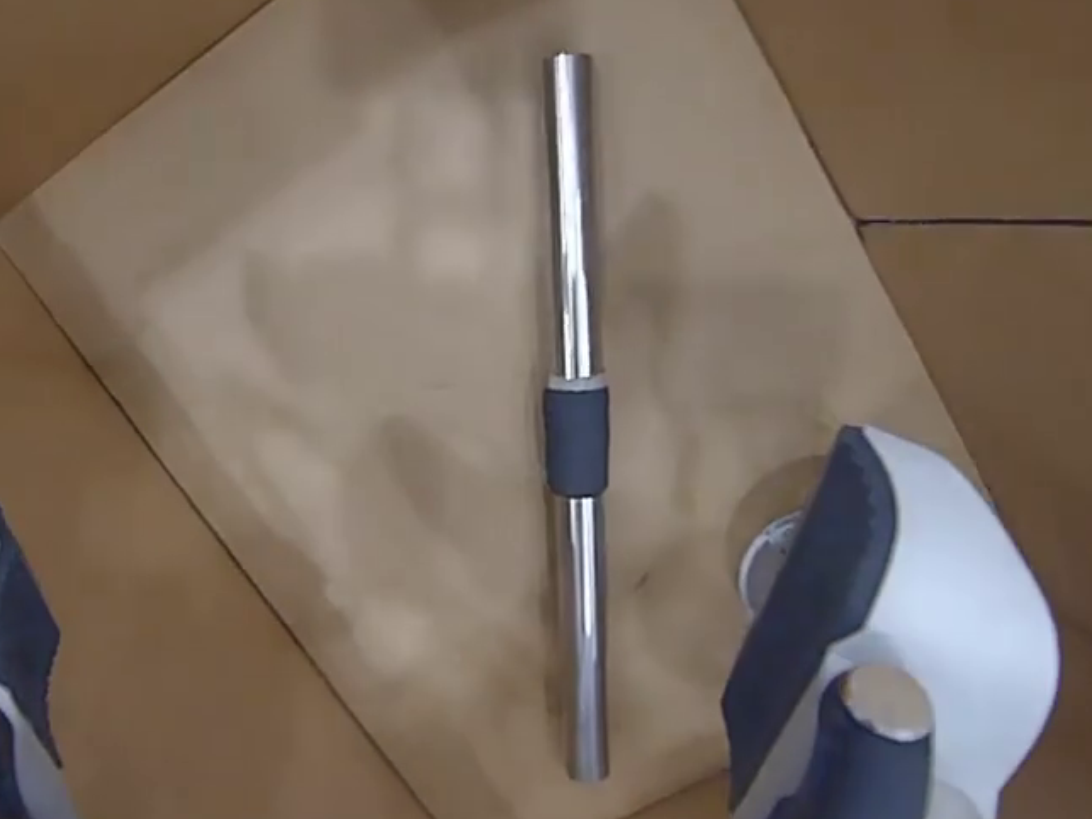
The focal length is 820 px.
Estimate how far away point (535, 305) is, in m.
0.253
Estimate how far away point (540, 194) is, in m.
0.245
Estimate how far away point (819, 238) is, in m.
0.246
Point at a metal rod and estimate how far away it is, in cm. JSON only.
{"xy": [573, 221], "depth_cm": 23.2}
